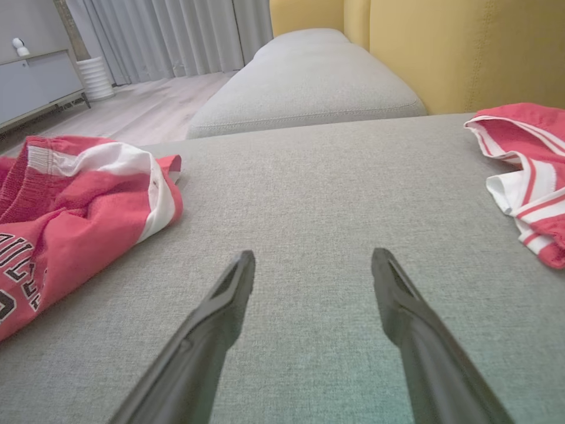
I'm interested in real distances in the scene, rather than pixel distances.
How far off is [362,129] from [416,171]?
13.9 cm

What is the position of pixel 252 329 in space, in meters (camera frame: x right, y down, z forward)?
(-0.018, 0.068, 0.165)

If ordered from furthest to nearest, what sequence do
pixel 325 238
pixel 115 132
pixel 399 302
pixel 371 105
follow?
pixel 115 132 → pixel 371 105 → pixel 325 238 → pixel 399 302

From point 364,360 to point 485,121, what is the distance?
271 mm

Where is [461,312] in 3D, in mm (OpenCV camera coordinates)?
(101, 57, 151)

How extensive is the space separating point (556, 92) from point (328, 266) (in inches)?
24.22

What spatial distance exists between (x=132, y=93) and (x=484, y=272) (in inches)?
149.59

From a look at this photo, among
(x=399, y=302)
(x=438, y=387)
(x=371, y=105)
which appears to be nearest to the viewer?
(x=438, y=387)

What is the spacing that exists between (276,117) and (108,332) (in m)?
0.552

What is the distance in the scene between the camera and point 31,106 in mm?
2352

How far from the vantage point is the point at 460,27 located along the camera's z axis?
0.517 metres

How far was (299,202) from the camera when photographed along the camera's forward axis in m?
0.250

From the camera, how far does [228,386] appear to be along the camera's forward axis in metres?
0.145

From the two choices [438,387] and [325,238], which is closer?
[438,387]

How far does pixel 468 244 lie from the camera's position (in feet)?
0.611

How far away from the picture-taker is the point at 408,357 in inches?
2.72

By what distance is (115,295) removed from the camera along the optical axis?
0.201m

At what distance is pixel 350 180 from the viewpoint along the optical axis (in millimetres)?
268

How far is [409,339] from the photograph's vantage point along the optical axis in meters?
0.070

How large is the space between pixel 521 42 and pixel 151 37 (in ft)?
13.205

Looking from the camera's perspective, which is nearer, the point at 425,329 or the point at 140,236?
the point at 425,329

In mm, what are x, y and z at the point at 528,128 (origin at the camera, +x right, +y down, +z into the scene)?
(228, -79, 252)

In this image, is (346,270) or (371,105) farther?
(371,105)
